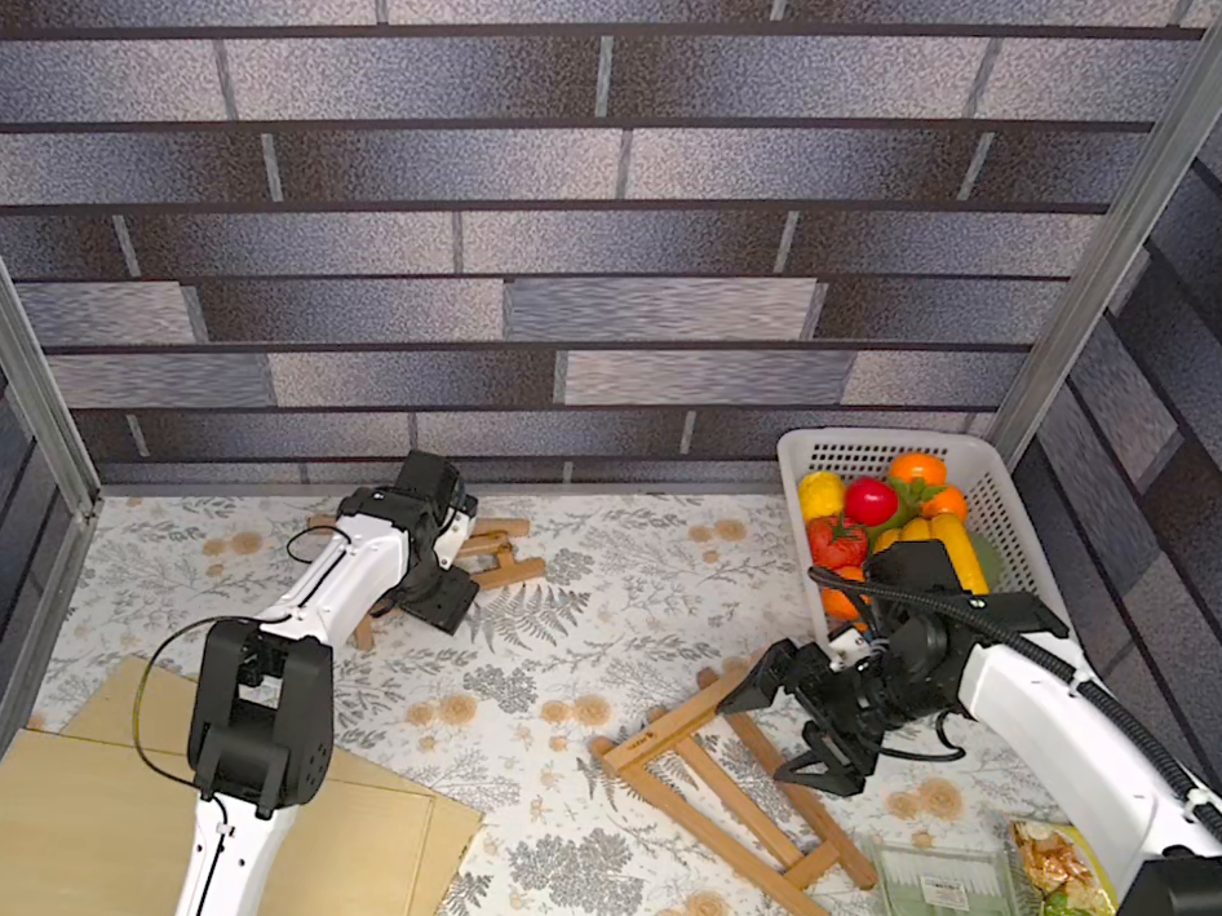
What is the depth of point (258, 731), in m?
0.666
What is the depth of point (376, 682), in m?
1.048
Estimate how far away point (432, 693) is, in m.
1.043
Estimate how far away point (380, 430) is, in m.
1.216
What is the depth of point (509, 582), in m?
1.134
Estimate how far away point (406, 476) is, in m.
0.925
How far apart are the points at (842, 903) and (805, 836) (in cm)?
7.1
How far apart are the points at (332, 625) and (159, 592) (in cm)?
50.5
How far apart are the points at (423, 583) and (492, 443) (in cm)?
32.2
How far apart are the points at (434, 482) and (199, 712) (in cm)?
35.0
